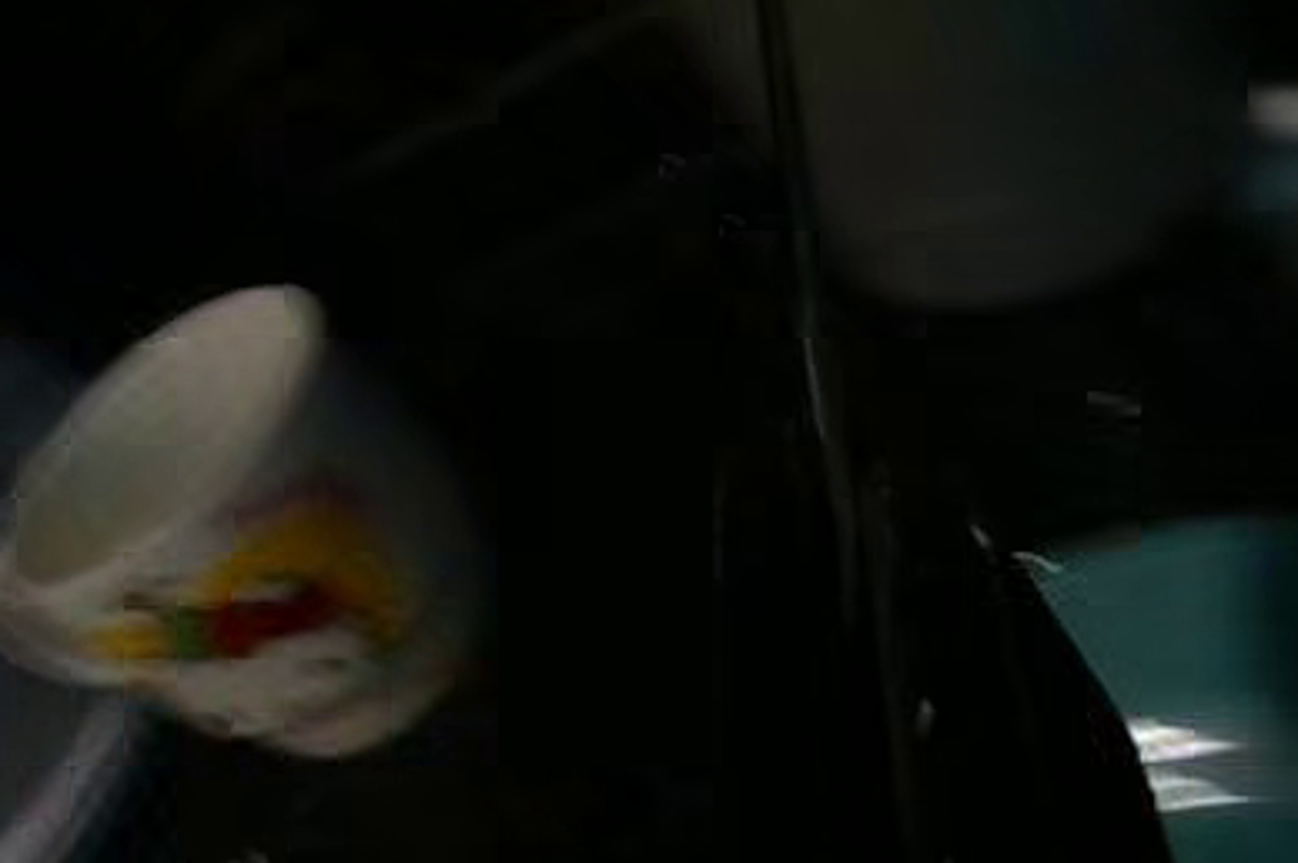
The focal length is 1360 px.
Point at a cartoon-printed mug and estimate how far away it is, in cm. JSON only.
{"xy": [232, 543], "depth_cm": 27.2}
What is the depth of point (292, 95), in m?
0.432
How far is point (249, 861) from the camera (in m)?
0.305
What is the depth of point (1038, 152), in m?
0.271
